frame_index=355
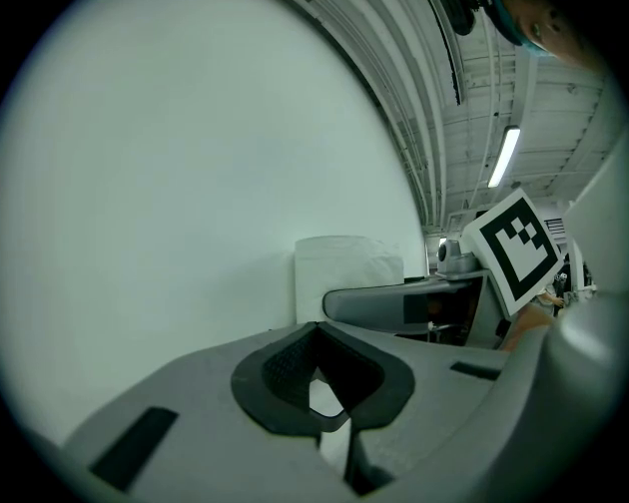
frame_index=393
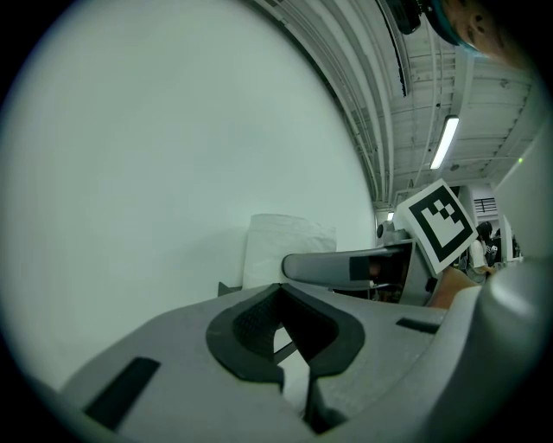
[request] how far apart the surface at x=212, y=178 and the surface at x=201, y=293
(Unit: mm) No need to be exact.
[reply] 154
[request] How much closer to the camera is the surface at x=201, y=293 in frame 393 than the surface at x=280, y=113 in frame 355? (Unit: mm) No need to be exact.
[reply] 47
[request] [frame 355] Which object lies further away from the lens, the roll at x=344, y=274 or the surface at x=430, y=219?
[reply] surface at x=430, y=219
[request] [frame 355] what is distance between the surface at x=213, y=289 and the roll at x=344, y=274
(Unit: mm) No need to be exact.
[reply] 116
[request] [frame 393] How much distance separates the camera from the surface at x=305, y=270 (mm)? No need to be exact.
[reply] 111
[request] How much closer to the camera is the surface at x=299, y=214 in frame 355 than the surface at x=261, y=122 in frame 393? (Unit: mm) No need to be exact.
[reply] 36
